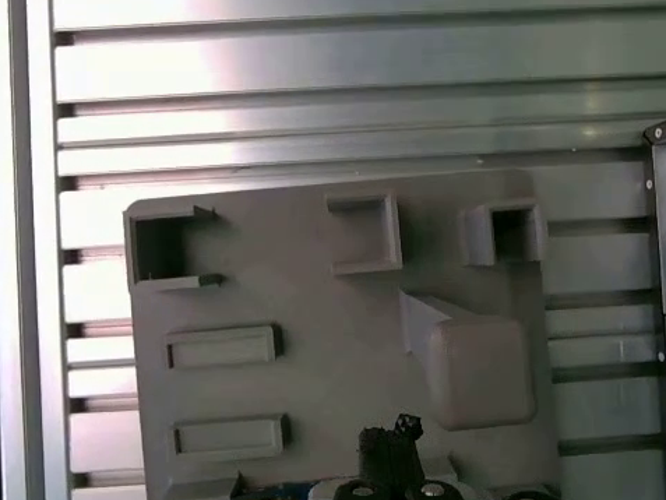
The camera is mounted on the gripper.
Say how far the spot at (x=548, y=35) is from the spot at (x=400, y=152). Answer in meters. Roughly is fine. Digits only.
0.11

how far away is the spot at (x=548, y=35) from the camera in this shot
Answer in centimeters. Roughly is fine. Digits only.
30

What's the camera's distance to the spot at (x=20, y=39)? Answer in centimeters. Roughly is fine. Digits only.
30

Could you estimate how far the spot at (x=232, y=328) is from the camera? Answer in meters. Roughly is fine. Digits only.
0.29

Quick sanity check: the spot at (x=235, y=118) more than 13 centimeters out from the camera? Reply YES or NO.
YES

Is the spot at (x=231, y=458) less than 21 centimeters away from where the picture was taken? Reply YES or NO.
NO

